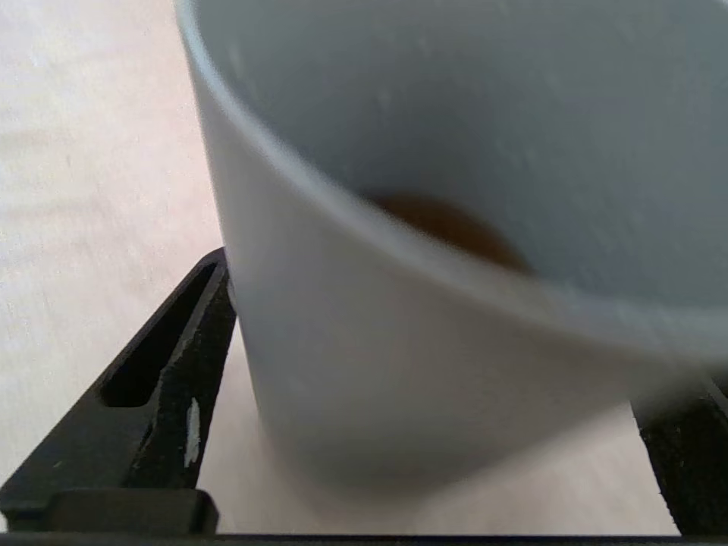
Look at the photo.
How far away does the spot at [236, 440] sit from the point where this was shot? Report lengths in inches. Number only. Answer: 5.3
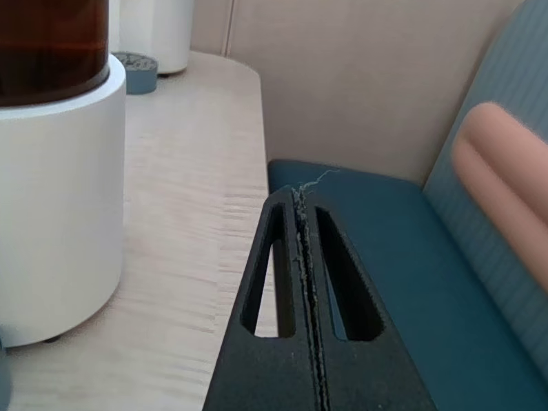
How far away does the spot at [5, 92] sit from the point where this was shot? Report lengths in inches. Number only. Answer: 10.8
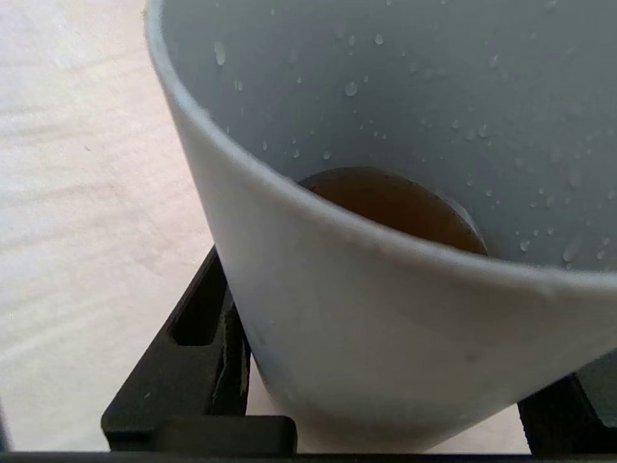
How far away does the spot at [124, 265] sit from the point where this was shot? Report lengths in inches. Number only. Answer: 6.1
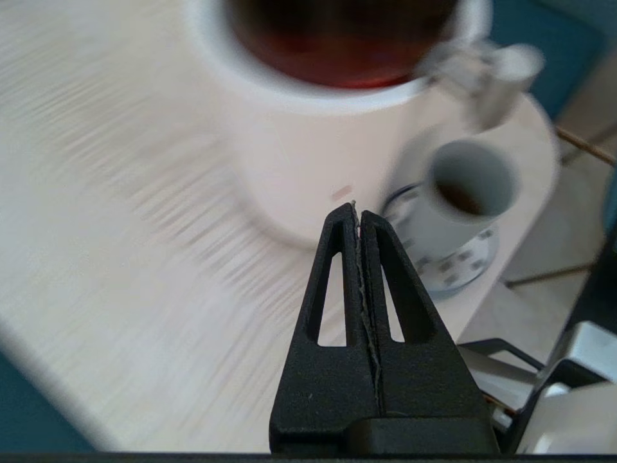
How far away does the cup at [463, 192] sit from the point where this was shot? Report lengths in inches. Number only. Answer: 15.8
